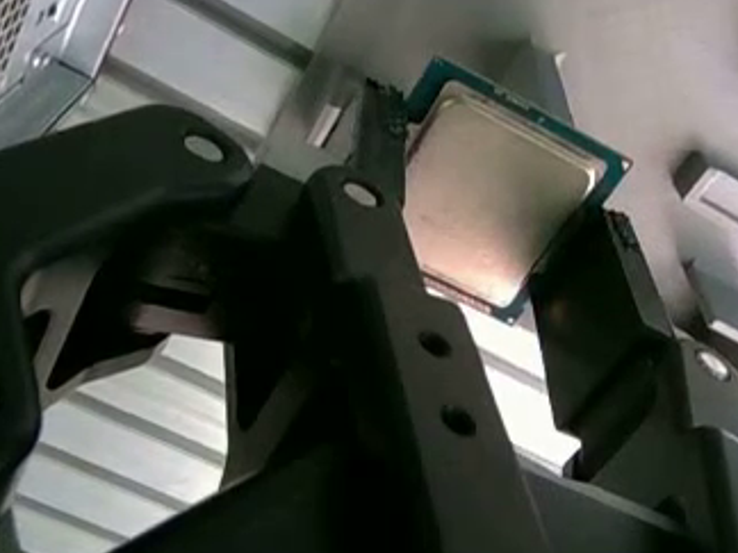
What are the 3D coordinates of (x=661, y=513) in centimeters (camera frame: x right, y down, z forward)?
(3.2, 2.6, 9.8)

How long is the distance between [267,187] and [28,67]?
0.214 m

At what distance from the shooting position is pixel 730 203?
0.334 meters

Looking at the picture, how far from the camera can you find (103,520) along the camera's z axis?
18.58 inches

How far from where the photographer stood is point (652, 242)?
1.167 feet

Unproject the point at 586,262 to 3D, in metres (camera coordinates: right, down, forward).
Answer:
(0.036, -0.002, 0.149)

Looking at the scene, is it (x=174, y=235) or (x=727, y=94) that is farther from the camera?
(x=727, y=94)

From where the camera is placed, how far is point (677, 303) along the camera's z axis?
1.214 feet

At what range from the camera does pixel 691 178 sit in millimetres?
330

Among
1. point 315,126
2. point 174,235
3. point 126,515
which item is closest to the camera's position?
point 174,235

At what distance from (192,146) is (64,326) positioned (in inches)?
1.03

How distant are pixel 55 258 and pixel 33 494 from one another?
0.419 metres

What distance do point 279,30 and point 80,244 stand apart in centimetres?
25.6

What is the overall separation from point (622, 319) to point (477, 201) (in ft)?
0.114

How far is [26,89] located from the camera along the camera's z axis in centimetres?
30.1

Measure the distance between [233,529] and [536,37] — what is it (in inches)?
10.87

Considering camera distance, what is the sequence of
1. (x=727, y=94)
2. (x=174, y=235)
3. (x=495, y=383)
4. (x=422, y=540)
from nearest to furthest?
(x=422, y=540) → (x=174, y=235) → (x=727, y=94) → (x=495, y=383)

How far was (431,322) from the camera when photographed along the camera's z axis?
0.301 feet

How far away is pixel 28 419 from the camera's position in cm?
6.8

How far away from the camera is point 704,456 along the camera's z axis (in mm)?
97

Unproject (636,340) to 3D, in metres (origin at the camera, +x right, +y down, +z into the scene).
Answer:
(0.038, 0.009, 0.127)

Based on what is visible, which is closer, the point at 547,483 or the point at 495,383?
the point at 547,483

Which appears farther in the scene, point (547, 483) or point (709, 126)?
point (709, 126)
